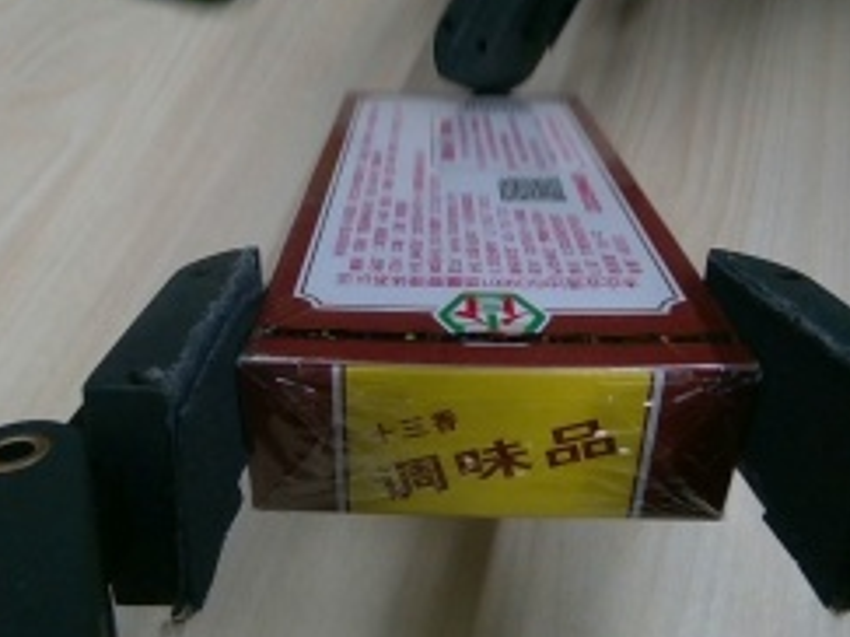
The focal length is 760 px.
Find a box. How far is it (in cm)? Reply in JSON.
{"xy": [494, 369], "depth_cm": 7.7}
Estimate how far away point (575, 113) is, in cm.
17.6
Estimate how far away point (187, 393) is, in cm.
6.8
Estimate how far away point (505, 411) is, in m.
0.078
